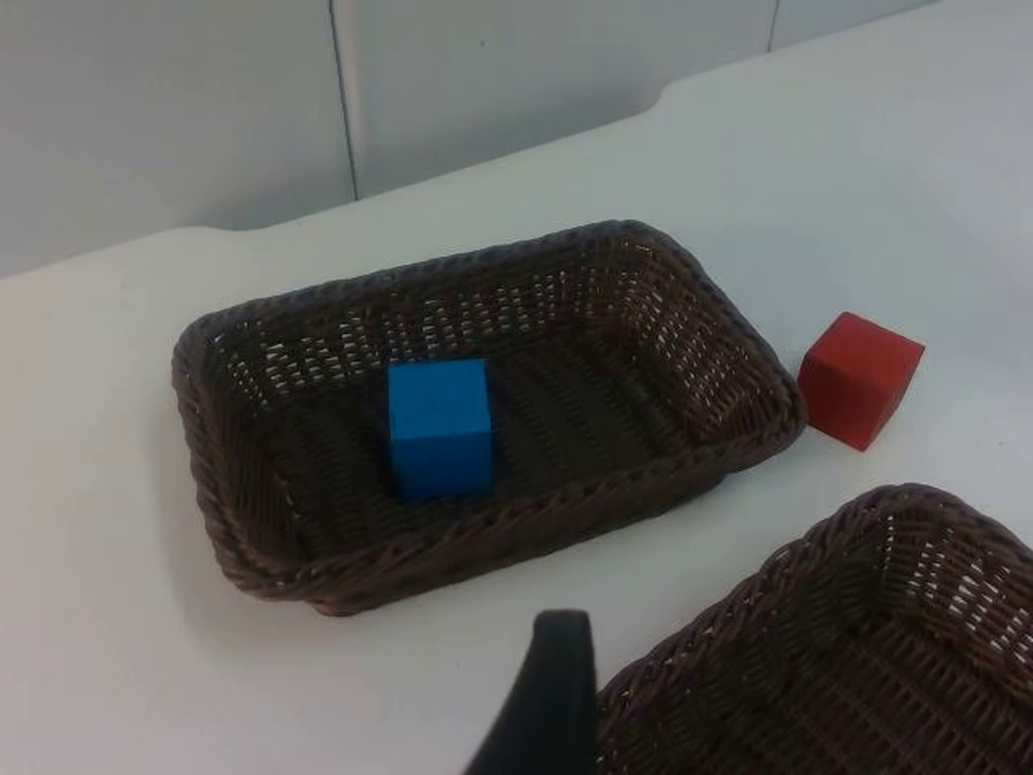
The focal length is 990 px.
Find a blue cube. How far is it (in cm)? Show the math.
Pixel: (436, 399)
Edge pixels: (435, 362), (445, 494)
Size in the image = √((445 - 435)² + (494 - 362)²) = 132 px
Real size ≈ 6.8 cm
Depth = focal length · real size / size in the image = 990 · 6.8 / 132 = 51.0 cm
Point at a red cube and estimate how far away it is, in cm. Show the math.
Pixel: (859, 370)
Edge pixels: (826, 431), (879, 326)
Size in the image = √((879 - 826)² + (431 - 326)²) = 118 px
Real size ≈ 6.6 cm
Depth = focal length · real size / size in the image = 990 · 6.6 / 118 = 55.4 cm
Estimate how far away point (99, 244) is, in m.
0.675
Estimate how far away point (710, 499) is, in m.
0.540
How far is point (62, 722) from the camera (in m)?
0.445
